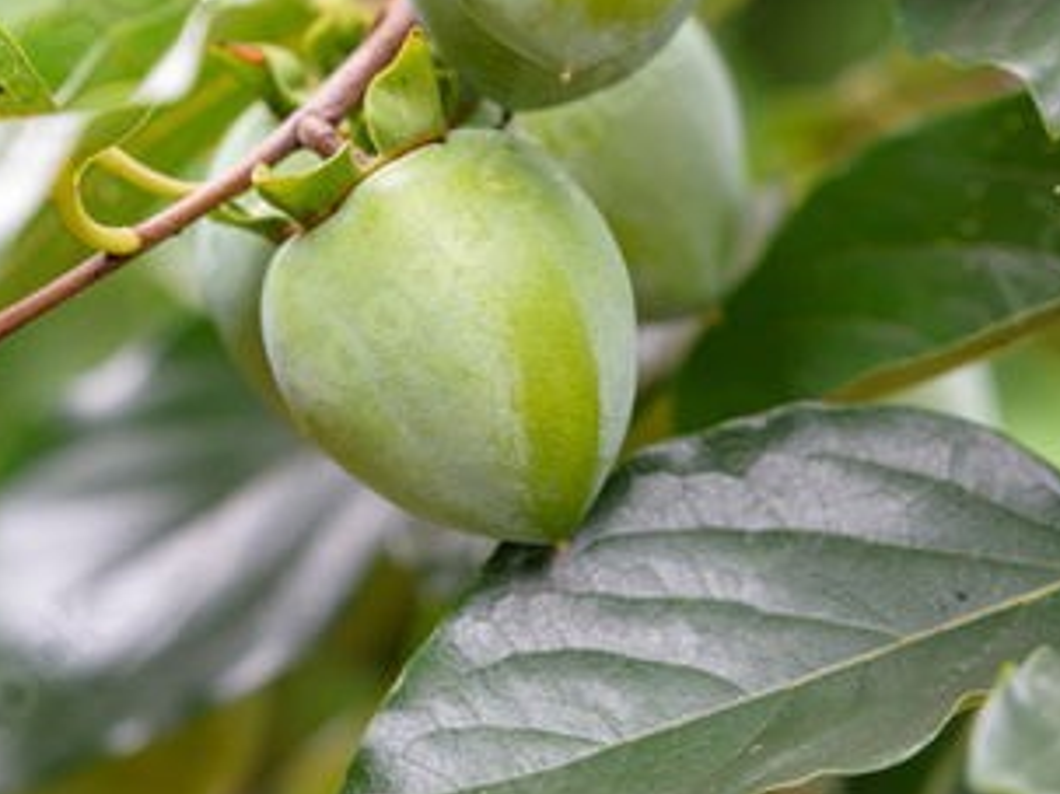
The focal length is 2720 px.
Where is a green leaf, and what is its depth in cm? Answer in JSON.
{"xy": [970, 239], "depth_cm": 48.2}
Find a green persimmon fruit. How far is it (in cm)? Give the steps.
Position in the image: (460, 337)
Opposite edges: (386, 166), (550, 540)
Size in pixels = √((550 − 386)² + (540 − 166)²) = 408 px
Actual size ≈ 5.8 cm
Depth = focal length × actual size / size in pixels = 2720 × 5.8 / 408 = 38.7 cm
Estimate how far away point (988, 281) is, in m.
0.48
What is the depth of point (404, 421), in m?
0.39
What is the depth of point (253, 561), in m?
0.58
